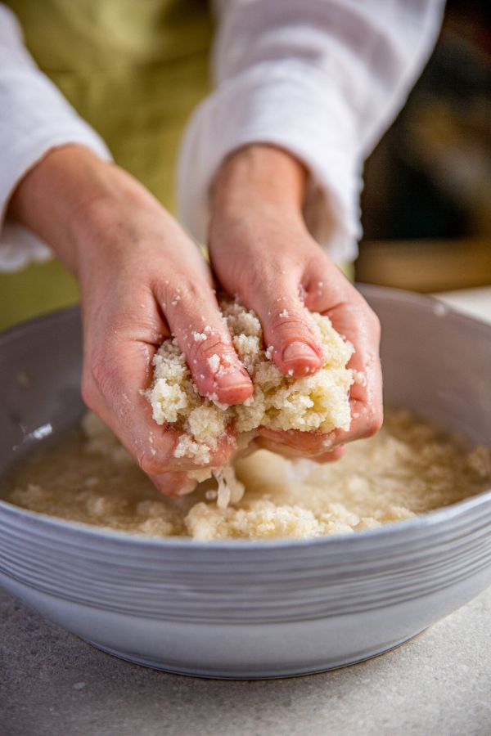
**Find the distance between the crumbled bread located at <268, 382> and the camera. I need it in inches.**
23.7

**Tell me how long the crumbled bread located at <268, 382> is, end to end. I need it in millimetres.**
100

